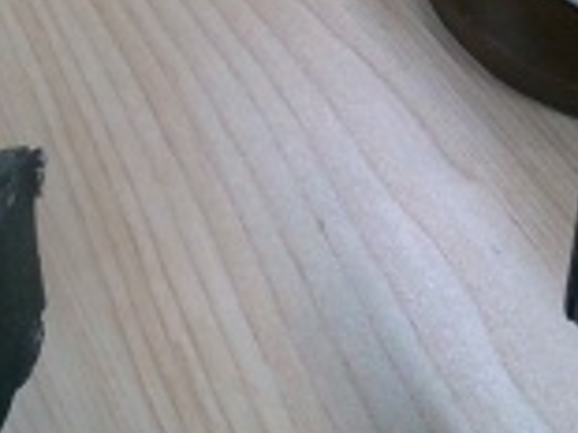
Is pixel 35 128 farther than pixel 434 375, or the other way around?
pixel 35 128

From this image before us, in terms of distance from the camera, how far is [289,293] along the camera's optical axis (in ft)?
0.561

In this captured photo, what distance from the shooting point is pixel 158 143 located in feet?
0.624

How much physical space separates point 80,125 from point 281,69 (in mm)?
51

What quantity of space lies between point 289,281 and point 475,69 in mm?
68

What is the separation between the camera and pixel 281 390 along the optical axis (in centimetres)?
16.3

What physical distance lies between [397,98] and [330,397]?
7.1cm

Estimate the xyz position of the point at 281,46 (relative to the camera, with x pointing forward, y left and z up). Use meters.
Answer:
(0.200, 0.002, 0.042)

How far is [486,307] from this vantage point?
167mm

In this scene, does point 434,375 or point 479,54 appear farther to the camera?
point 479,54

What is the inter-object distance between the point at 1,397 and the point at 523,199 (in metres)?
0.125

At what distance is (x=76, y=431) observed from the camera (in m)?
0.162

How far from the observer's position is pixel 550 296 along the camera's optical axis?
6.56 inches

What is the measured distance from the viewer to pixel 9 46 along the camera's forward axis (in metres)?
0.207

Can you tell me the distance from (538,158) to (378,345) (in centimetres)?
5.5

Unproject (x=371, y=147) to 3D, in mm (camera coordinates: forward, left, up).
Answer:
(185, -18, 16)

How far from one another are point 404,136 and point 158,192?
0.057m

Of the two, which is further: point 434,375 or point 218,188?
point 218,188

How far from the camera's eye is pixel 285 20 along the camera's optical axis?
7.99 inches

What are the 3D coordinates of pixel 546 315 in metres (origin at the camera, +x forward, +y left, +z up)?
(0.165, -0.050, -0.019)

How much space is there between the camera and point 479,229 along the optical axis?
174 millimetres
